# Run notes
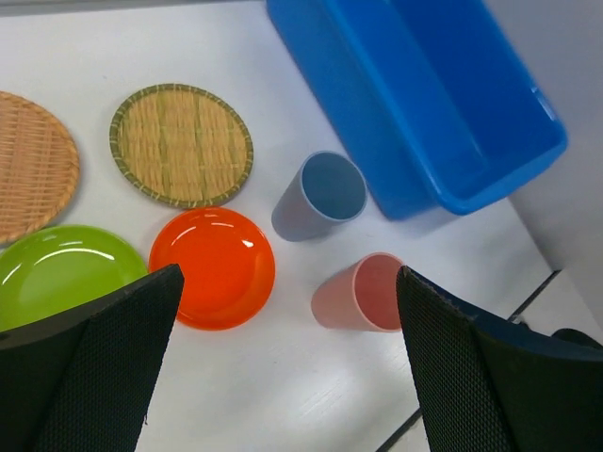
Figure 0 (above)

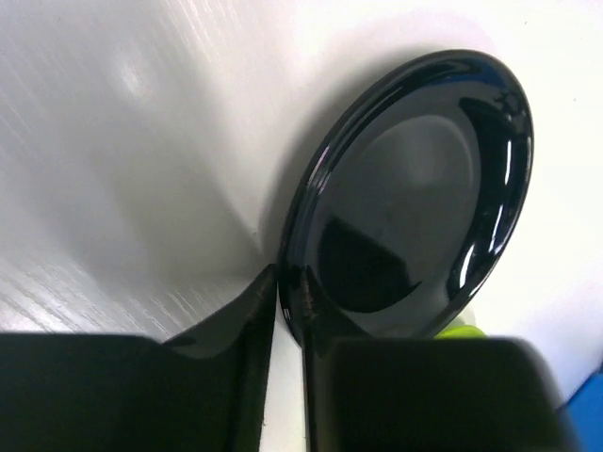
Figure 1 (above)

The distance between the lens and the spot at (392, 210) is 16.9 centimeters.
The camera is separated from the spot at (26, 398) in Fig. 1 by 3.1 centimeters.
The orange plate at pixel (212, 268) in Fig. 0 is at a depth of 44.9 centimeters.
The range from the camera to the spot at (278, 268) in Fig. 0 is 49.2 centimeters.
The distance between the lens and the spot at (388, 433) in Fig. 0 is 48.5 centimeters.
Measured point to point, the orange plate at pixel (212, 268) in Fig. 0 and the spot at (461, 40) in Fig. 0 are 63.2 centimeters apart.
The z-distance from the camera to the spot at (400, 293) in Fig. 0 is 13.9 centimeters.
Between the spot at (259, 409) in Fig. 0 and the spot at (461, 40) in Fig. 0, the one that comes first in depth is the spot at (259, 409) in Fig. 0.
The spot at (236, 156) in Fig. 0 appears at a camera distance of 50.2 centimeters.
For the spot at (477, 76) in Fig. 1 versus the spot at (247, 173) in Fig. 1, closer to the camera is the spot at (247, 173) in Fig. 1.
